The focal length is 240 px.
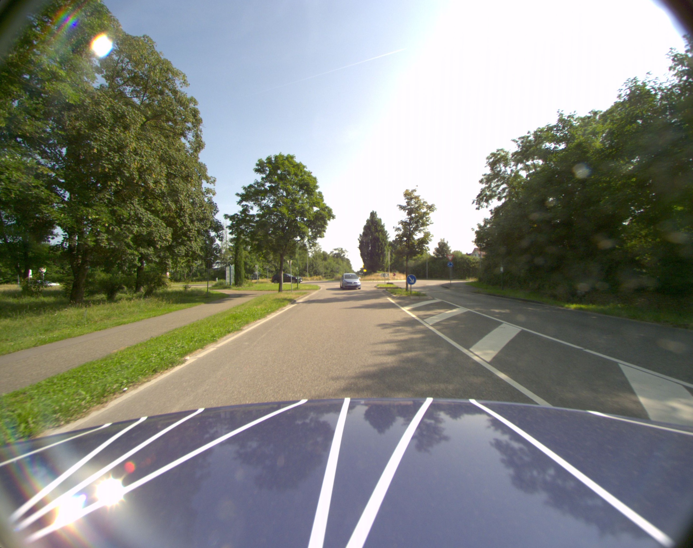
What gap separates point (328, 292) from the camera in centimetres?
2202

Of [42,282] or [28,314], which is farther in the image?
[42,282]

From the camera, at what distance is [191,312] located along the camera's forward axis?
37.7 ft

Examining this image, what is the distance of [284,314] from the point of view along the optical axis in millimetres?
10731

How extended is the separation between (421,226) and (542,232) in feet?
26.2

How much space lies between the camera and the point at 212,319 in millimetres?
9274

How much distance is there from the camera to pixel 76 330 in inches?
311

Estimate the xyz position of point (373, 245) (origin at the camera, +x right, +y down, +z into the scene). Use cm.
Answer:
(426, -529, 4109)

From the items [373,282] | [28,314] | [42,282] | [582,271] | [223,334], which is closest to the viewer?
[223,334]

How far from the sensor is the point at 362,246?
4252 cm

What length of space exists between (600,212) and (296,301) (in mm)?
16079

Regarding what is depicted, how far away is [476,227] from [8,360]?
3490 cm

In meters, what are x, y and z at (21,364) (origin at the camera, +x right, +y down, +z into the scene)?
(-6.75, 1.81, 5.04)

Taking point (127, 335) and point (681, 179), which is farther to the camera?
point (681, 179)

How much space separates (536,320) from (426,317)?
11.7 feet

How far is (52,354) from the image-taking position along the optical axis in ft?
18.6

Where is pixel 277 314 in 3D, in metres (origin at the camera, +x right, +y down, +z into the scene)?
(-3.04, 1.64, 10.59)

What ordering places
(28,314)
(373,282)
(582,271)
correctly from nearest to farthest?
(28,314), (582,271), (373,282)

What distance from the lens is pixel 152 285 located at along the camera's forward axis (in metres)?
16.7

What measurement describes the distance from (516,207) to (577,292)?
7232 mm

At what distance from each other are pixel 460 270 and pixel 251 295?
1850 inches

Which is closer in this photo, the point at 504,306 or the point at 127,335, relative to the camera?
the point at 127,335

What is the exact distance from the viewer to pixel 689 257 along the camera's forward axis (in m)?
10.2
